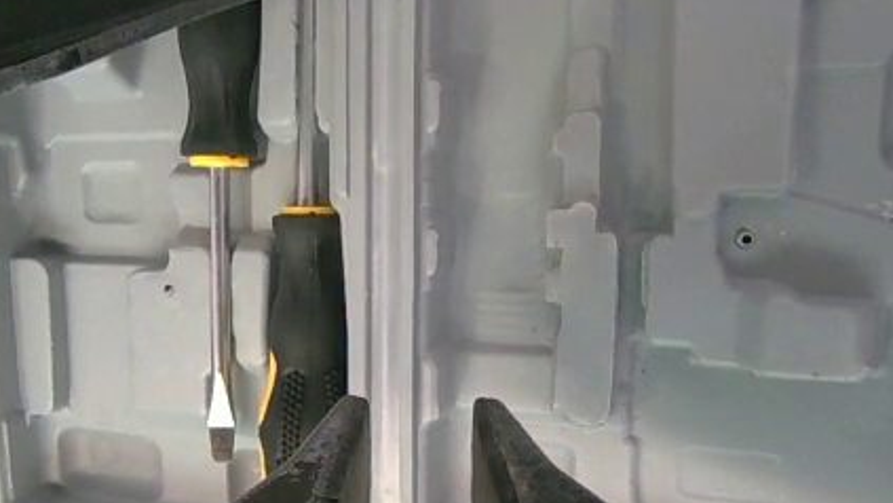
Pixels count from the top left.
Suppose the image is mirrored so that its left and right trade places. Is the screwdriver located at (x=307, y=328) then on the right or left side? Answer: Right.
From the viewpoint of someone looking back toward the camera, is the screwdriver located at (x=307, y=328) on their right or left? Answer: Right.
